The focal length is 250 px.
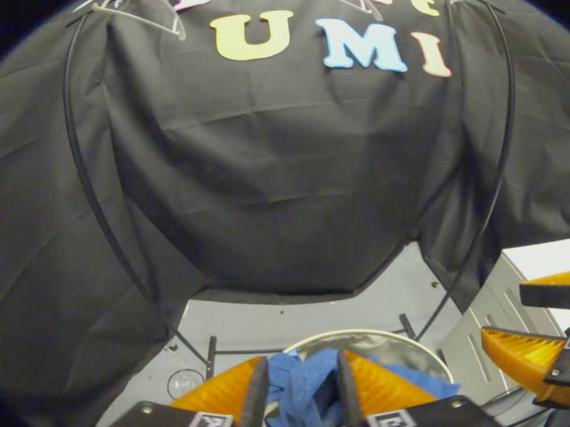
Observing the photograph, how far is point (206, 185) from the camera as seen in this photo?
2.877ft

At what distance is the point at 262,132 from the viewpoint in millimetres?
814

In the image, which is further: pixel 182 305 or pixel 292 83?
pixel 182 305

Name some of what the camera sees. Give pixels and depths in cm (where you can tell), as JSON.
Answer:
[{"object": "black cloth wall", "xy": [279, 183], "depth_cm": 89.7}, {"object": "crumpled blue ribbed-knit garment", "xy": [302, 397]}]

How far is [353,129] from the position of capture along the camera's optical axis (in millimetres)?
833

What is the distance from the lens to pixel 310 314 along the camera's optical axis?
1.088 m

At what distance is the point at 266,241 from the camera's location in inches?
39.86

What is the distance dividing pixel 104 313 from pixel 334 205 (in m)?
1.070

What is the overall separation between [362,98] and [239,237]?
77.6 centimetres

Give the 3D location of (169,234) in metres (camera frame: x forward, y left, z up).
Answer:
(0.973, 0.489, -0.091)

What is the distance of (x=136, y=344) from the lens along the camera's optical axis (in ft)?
2.835

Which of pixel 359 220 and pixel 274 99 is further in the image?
pixel 359 220

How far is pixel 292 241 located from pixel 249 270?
0.842 feet

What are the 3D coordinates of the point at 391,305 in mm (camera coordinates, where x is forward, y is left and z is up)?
(1068, -526, -504)

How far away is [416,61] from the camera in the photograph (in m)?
0.740

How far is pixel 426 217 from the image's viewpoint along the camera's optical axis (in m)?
1.138

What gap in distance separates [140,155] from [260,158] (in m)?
0.457
